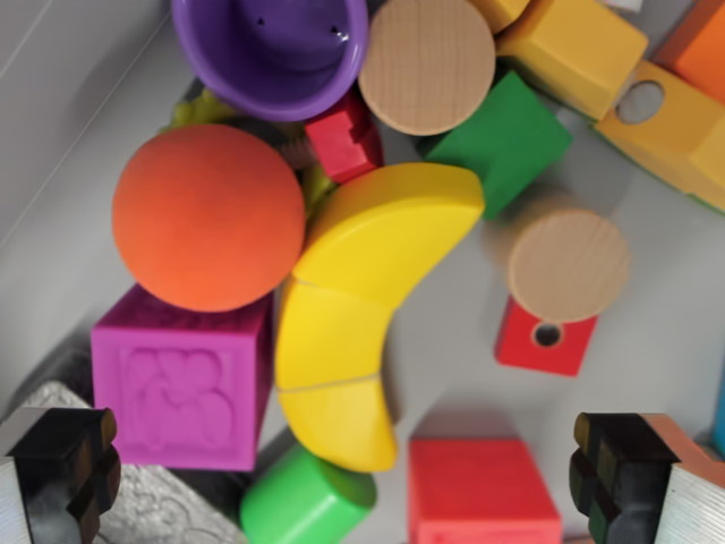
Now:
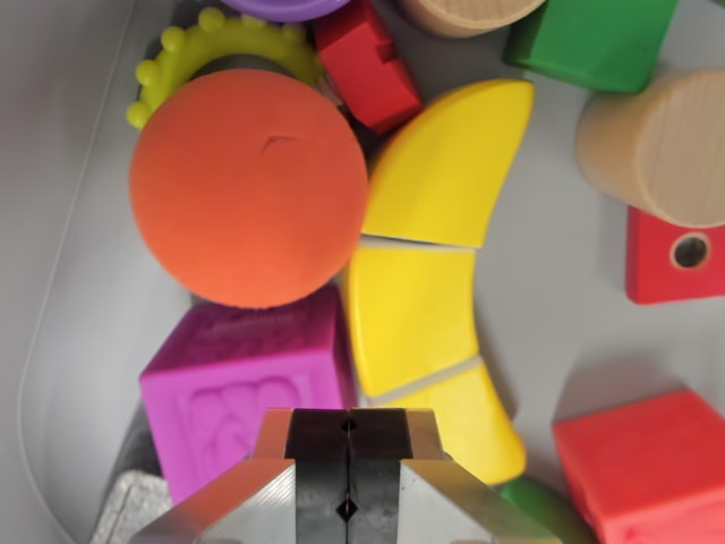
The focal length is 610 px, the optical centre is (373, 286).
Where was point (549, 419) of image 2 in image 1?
[408, 435]
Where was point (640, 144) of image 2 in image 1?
[519, 247]
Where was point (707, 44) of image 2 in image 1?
[601, 184]
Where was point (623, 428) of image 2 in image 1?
[461, 455]
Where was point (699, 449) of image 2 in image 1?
[509, 484]
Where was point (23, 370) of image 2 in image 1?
out of view
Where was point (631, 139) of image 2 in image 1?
[515, 241]
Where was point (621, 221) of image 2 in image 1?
[505, 295]
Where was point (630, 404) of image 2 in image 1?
[474, 438]
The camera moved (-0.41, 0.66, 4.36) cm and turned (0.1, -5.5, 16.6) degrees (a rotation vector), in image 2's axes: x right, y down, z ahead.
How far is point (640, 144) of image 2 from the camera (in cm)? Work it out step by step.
Same point in image 1: (519, 247)
Lens distortion: small
Corrected for the turn = (519, 247) rotated by (-0.1, 5.5, -16.6) degrees = (564, 197)
Shift in x = 564 - 640 = -76 px
Pixels from centre = 564 - 373 = 191 px
Depth = (focal length * move right - pixels from centre * move ahead) / shift = (610 * (-0.41) - 191 * 4.36) / (-76) = (-250.1 - 832.76) / (-76) = -1082.86 / (-76) = 14.2 cm
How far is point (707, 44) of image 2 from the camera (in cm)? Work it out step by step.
Same point in image 1: (601, 184)
Lens distortion: small
Corrected for the turn = (601, 184) rotated by (-0.1, 5.5, -16.6) degrees = (629, 109)
Shift in x = 629 - 707 = -78 px
Pixels from centre = 629 - 373 = 256 px
Depth = (focal length * move right - pixels from centre * move ahead) / shift = (610 * (-0.41) - 256 * 4.36) / (-78) = (-250.1 - 1116.16) / (-78) = -1366.26 / (-78) = 17.5 cm
